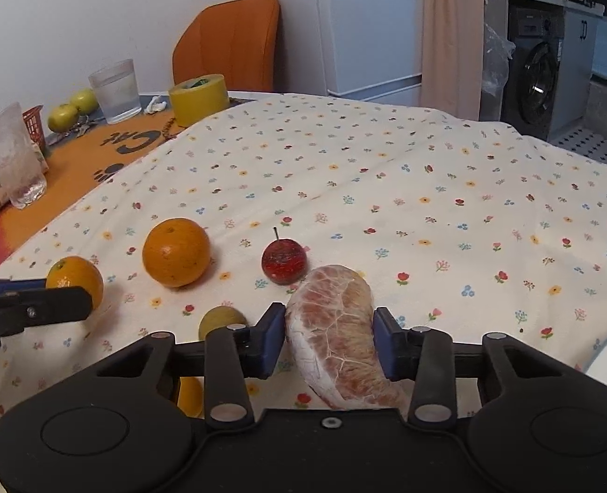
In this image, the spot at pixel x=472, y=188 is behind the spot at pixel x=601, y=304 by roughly 4.2 inches.
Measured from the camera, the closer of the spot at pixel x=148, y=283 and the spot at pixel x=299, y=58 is the spot at pixel x=148, y=283.
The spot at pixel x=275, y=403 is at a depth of 5.8 inches.
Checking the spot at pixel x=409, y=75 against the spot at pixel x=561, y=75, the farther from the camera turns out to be the spot at pixel x=561, y=75.
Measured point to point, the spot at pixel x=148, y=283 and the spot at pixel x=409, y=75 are 39.7 inches apart.
